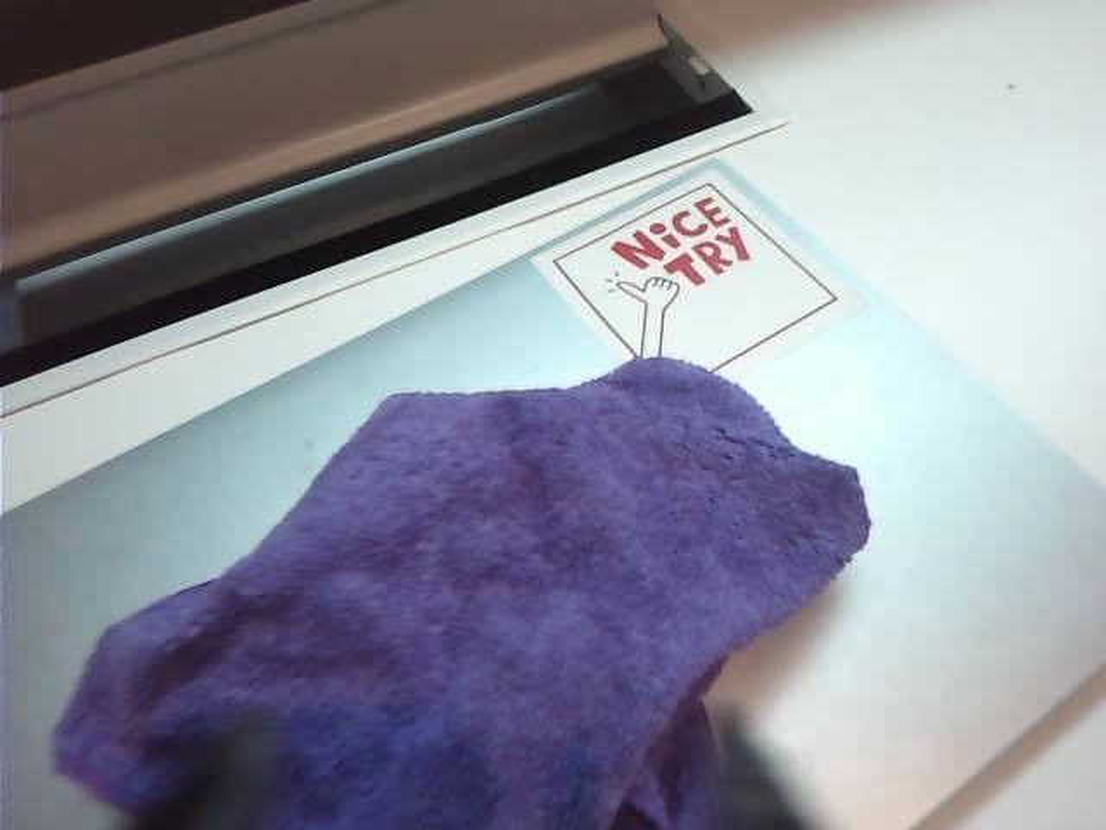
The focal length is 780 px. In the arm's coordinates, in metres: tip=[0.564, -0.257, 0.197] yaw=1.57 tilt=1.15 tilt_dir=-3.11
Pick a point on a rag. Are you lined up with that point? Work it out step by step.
Rag: pixel (484, 587)
Going straight down, the gripper lands: below the image
Gap right in the image ≈ -0.017 m
Gap up in the image ≈ 0.056 m
Image right, in the arm's axes = (cos(yaw), sin(yaw)) = (cos(1.57), sin(1.57)) = (0.001, 1.000)
Image up, in the arm's axes = (-sin(yaw), cos(yaw)) = (-1.000, 0.001)
Move = gap right · image right + gap up · image up = -0.017 · (0.001, 1.000) + 0.056 · (-1.000, 0.001) = (-0.056, -0.017) m
Target = tip + move = (0.564, -0.257) + (-0.056, -0.017) = (0.508, -0.274) m
Length of the move = √((-0.056)² + (-0.017)²) = 0.059 m
Lined up (within 0.02 m)? 0.059 ≥ 0.02, so no
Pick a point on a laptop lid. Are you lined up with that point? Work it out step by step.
Laptop lid: pixel (968, 571)
Going straight down, the gripper lands: below the image
Gap right in the image ≈ 0.123 m
Gap up in the image ≈ 0.082 m
Image right, in the arm's axes = (cos(yaw), sin(yaw)) = (cos(1.57), sin(1.57)) = (0.001, 1.000)
Image up, in the arm's axes = (-sin(yaw), cos(yaw)) = (-1.000, 0.001)
Move = gap right · image right + gap up · image up = 0.123 · (0.001, 1.000) + 0.082 · (-1.000, 0.001) = (-0.082, 0.123) m
Target = tip + move = (0.564, -0.257) + (-0.082, 0.123) = (0.482, -0.134) m
Length of the move = √((-0.082)² + 0.123²) = 0.148 m
Lined up (within 0.02 m)? 0.148 ≥ 0.02, so no
